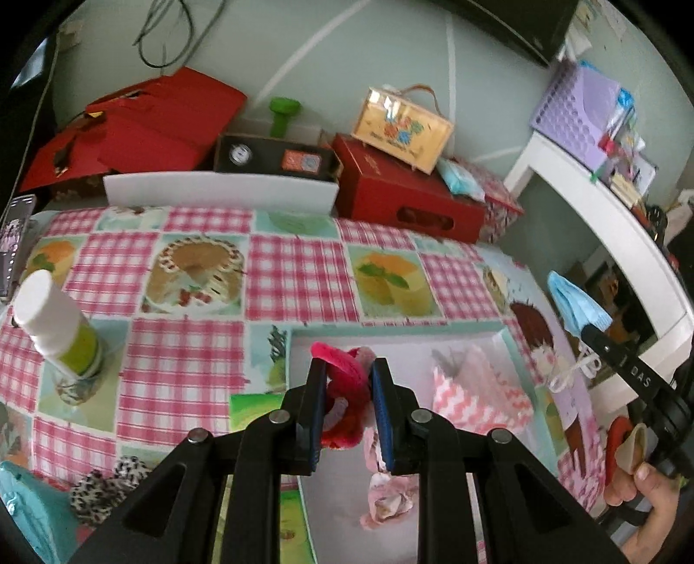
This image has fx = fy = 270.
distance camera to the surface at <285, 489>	6.6 inches.
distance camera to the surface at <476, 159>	27.0 inches.
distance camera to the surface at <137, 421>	6.1 inches.
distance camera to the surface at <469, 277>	16.2 inches.
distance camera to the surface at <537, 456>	9.2 inches.
